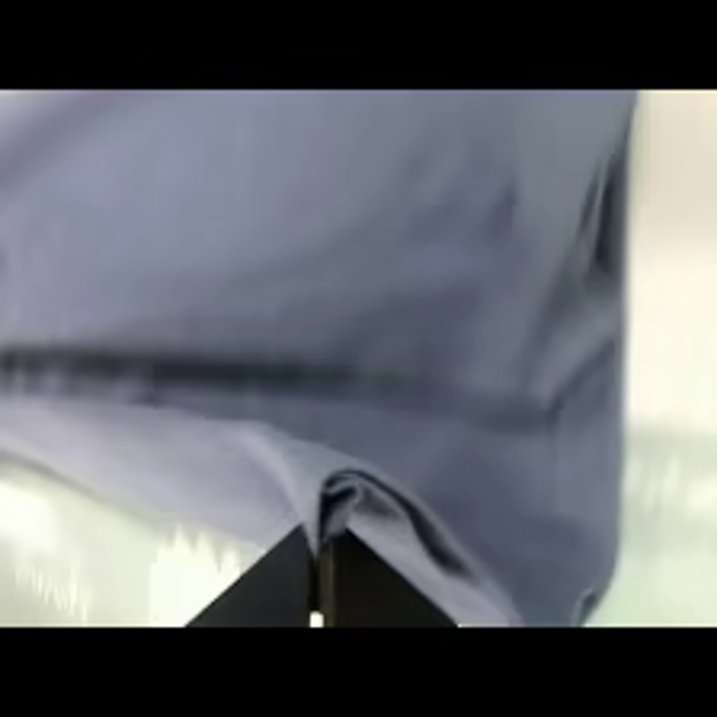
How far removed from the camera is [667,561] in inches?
8.68

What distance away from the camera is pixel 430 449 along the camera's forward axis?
26.6 cm

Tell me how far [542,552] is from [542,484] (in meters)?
0.025

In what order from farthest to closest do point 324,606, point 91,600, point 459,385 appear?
1. point 91,600
2. point 459,385
3. point 324,606

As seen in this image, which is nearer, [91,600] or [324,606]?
[324,606]

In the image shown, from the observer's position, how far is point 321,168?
0.255 m

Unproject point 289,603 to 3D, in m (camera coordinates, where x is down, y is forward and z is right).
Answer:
(0.039, 0.140, -0.004)

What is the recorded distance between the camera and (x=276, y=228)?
0.274 m

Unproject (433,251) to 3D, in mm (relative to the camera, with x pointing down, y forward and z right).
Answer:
(-48, 241, 40)

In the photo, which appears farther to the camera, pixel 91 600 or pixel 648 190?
pixel 91 600

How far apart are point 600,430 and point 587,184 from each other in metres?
0.073

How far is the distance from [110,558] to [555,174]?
0.340 metres

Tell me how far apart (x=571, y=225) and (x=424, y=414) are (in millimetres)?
85

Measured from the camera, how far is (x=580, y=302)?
0.215m

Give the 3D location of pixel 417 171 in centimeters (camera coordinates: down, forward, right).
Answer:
(-7.2, 23.4, 3.4)

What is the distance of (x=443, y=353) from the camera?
252 millimetres

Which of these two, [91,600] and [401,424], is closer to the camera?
[401,424]

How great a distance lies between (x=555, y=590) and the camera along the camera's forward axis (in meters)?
0.251

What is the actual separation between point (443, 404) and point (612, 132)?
0.102 m

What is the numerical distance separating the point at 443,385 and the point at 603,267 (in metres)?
0.069

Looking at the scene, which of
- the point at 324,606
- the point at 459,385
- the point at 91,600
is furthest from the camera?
the point at 91,600

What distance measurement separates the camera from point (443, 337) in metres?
0.250

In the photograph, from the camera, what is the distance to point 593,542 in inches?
9.27
